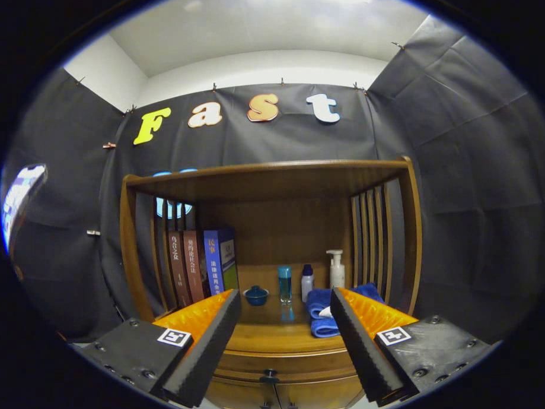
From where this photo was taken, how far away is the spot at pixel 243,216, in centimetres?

64.1 centimetres.

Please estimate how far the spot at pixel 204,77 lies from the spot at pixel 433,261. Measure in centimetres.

213.7 centimetres.

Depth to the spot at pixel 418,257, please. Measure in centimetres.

24.4 centimetres.

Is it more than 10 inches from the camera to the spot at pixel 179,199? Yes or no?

Yes.

